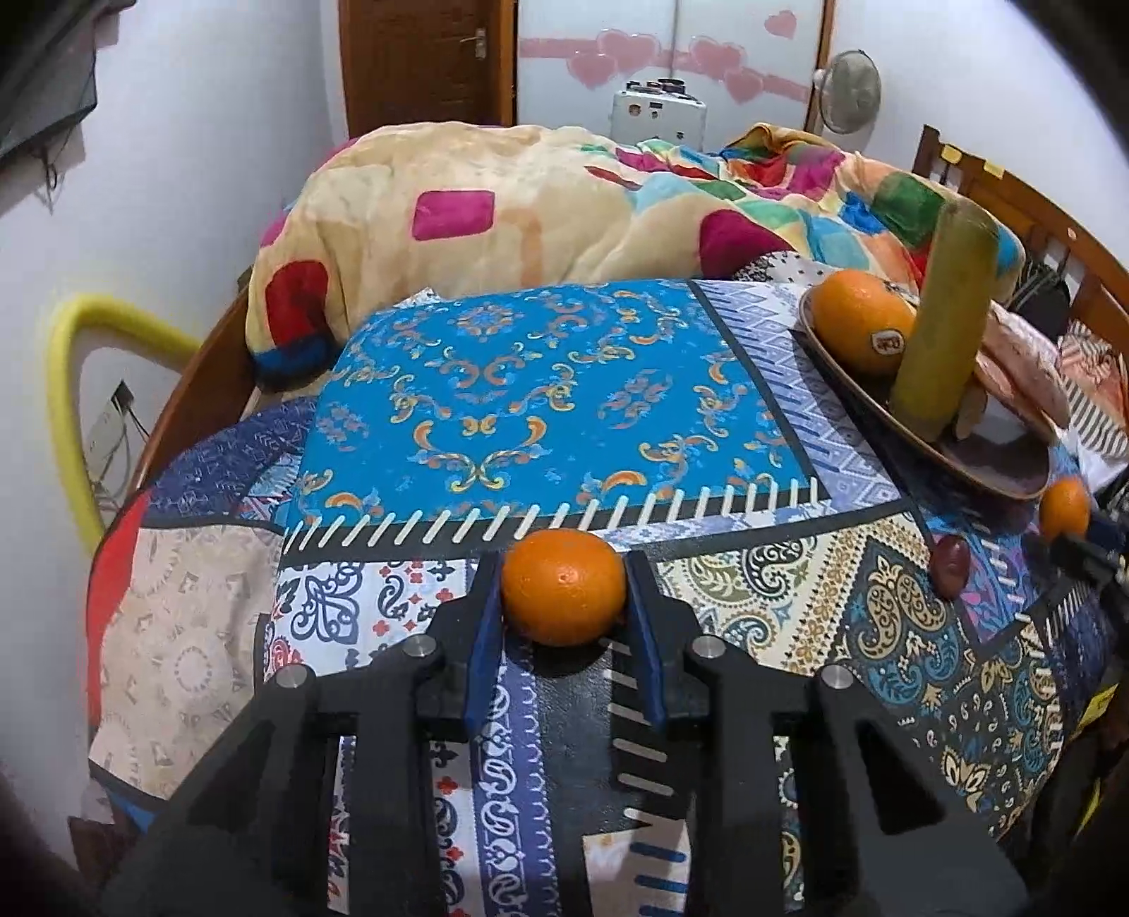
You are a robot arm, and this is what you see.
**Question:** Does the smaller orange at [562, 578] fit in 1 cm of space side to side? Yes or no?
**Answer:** no

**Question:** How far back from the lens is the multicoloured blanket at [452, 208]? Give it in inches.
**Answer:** 16.4 in

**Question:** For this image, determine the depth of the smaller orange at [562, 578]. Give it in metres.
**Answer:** 0.100 m

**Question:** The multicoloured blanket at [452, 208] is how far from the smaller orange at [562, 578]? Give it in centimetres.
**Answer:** 45.6 cm

